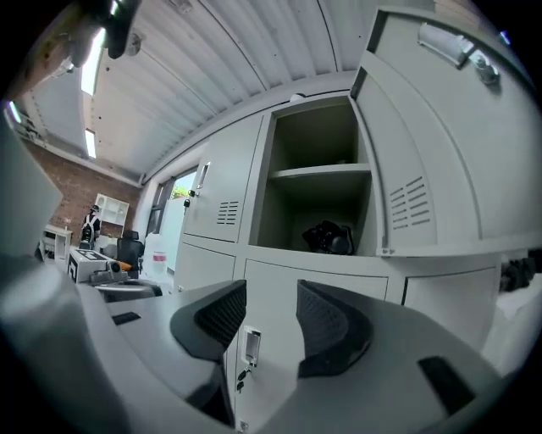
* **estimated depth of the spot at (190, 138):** 156.2 cm
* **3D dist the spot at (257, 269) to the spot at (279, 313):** 9.3 cm
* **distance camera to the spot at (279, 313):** 20.3 cm
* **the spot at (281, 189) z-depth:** 42.7 cm
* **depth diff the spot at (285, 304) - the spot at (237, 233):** -8.7 cm
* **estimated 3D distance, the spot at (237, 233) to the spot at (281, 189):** 22.1 cm
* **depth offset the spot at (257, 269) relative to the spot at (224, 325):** 18.0 cm
